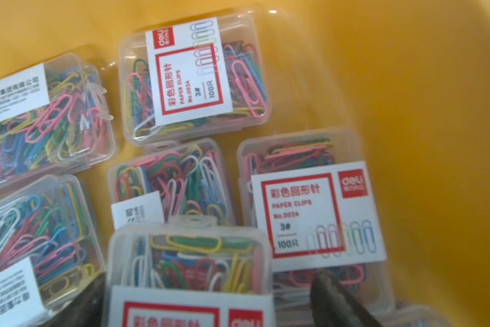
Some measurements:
- gripper-frame in-plane gripper move to the yellow tray @ <404, 51>: Right: 2.6 inches, up: 2.8 inches.
- range to the yellow tray @ <404, 51>: 3.6 inches.
